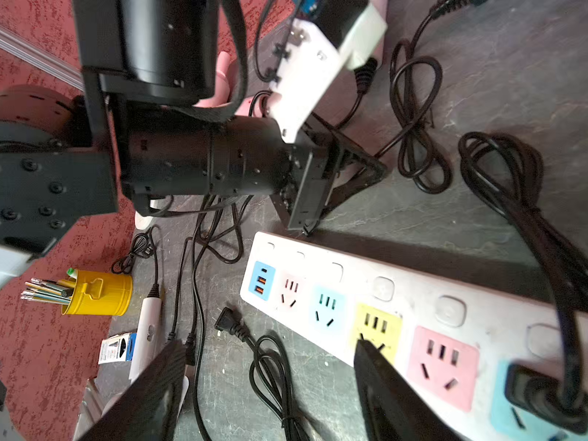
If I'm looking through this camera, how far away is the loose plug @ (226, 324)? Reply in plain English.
0.310 metres or so.

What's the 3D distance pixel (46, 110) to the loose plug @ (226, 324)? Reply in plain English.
I get 0.266 metres.

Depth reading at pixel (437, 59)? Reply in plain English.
0.243 metres, roughly.

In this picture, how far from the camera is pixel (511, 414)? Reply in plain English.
The camera is 0.142 metres from pixel (511, 414).

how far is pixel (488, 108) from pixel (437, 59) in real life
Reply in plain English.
I'd say 0.069 metres.

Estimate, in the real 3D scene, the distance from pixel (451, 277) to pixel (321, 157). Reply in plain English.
That's roughly 0.131 metres.

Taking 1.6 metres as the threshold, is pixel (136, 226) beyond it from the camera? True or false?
False.

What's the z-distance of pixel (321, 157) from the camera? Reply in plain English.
Close to 0.160 metres.

